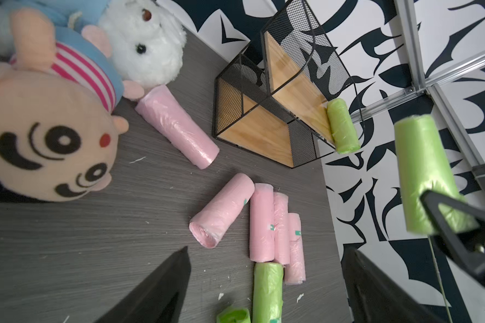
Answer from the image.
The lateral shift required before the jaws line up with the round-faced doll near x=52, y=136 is 6.4 inches to the left.
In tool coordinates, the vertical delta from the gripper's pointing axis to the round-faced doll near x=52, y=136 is 1.5 inches up.
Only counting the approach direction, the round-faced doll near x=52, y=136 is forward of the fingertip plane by 2.8 inches.
